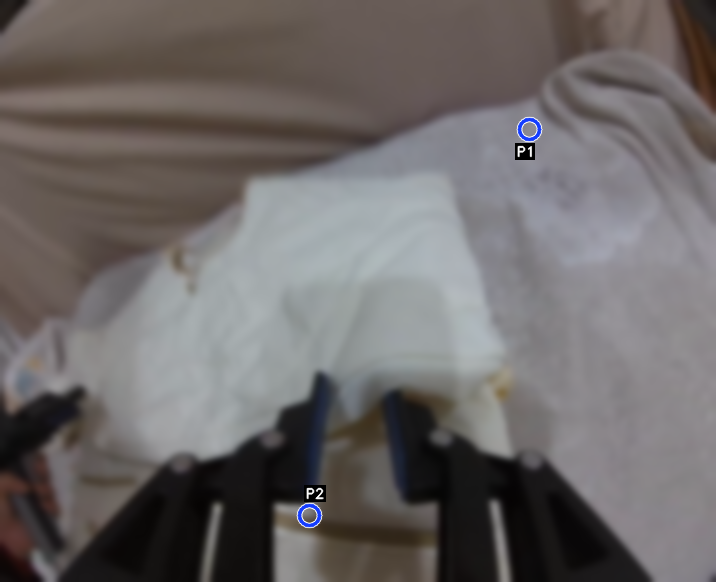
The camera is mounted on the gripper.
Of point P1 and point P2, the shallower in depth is point P2.
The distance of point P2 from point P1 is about 41.1 cm.
